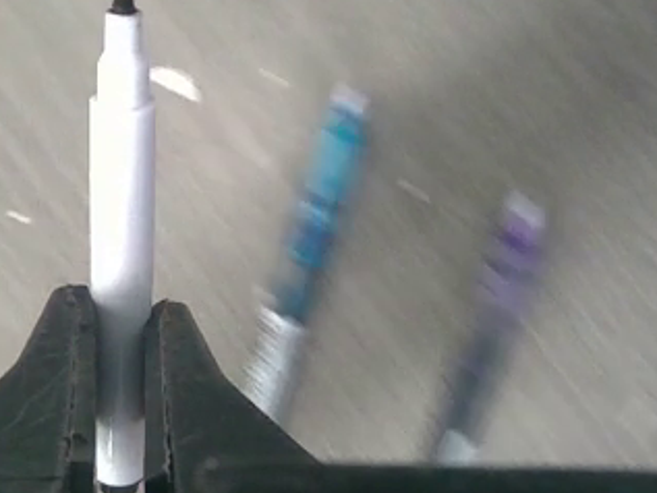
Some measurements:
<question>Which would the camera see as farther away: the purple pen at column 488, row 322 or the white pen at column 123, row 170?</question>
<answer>The purple pen is further.</answer>
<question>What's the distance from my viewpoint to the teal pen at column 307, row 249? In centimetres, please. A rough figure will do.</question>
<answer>About 23 centimetres.</answer>
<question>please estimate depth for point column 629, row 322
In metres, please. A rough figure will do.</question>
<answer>Maybe 0.23 metres.</answer>
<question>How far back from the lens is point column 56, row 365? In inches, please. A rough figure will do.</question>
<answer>Point column 56, row 365 sits about 4 inches away.</answer>
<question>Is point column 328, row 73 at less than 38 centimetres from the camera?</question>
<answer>Yes.</answer>
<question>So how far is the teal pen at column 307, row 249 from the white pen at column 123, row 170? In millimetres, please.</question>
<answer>Approximately 128 millimetres.</answer>
